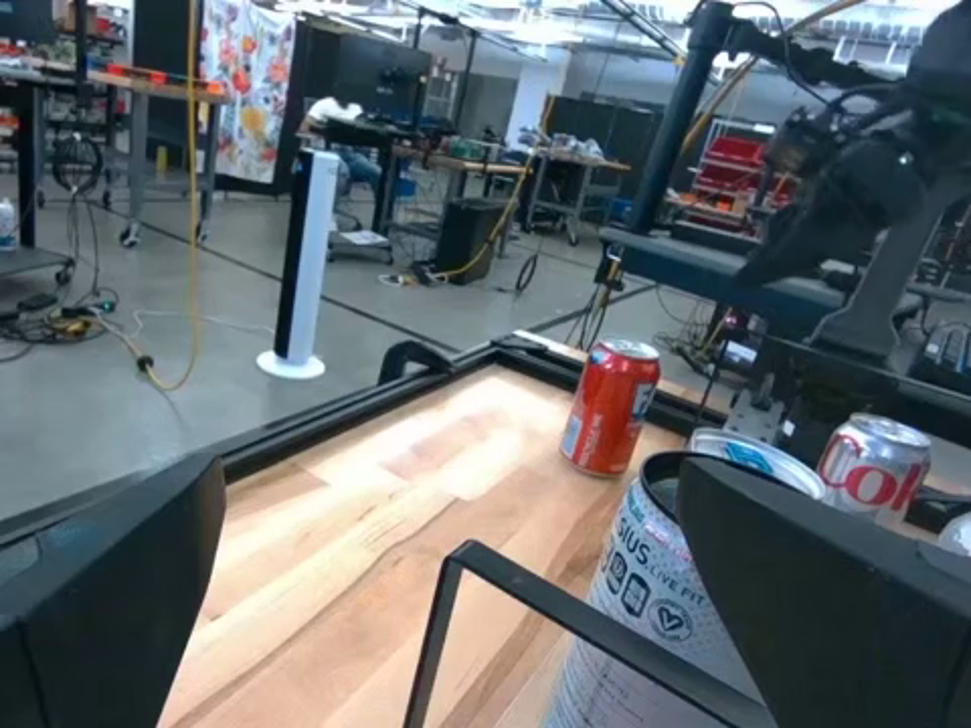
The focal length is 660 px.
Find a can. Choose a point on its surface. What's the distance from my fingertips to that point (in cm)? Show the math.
Where the fingertips would meet: pixel (454, 484), depth ≈ 11.0 cm
Can: pixel (620, 373), depth ≈ 58.3 cm
Ahead = object depth - fingertip depth = 58.3 - 11.0 = 47.3 cm
Right of the fingertips ≈ 19.1 cm
Down from the fingertips ≈ -1.6 cm
Distance = sqrt(ahead^2 + right^2 + down^2) = sqrt(47.3^2 + 19.1^2 + (-1.6)^2) = 51.0 cm
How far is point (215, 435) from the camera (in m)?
2.051
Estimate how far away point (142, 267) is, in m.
3.427
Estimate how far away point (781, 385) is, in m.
0.672
